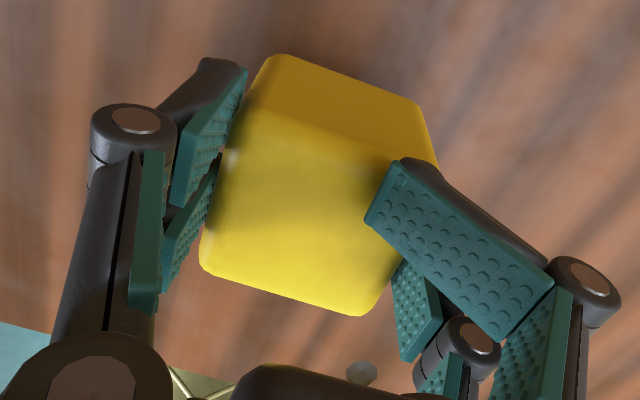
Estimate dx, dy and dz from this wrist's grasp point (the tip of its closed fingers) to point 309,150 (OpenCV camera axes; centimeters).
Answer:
(-0.4, -1.3, -1.4)

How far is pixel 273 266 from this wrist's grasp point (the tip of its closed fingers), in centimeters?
2.9

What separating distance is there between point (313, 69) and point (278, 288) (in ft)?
0.255

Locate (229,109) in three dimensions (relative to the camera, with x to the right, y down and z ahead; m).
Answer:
(-0.024, -0.024, 0.119)

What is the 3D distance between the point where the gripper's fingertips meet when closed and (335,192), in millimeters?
9

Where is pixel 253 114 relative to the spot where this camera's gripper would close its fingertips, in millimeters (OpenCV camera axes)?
(-19, -23, -15)

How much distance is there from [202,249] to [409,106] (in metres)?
0.089

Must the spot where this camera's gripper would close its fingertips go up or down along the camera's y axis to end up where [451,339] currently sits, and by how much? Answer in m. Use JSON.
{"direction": "down", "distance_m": 0.035}

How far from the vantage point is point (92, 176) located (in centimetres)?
8.5

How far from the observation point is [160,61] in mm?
211

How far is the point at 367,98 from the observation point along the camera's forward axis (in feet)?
0.513

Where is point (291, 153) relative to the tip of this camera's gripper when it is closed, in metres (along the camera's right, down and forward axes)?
(-0.009, -0.012, -0.013)

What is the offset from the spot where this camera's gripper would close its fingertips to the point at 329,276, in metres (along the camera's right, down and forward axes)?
(0.002, 0.025, 0.011)

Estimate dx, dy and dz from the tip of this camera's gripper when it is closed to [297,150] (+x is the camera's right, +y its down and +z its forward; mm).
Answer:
(-7, -13, -14)

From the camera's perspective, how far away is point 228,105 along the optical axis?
0.388 ft

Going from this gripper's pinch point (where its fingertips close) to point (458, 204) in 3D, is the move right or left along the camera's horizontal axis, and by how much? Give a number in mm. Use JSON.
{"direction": "right", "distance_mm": 32}

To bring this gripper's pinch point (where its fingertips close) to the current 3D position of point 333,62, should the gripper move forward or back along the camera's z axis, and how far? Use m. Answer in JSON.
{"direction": "forward", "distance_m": 0.070}

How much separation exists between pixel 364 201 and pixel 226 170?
0.041 m

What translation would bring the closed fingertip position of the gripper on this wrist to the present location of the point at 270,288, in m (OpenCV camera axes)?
(-0.018, 0.030, 0.016)

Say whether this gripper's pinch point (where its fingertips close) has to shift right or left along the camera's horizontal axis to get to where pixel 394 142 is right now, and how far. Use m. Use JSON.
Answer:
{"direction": "right", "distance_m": 0.021}
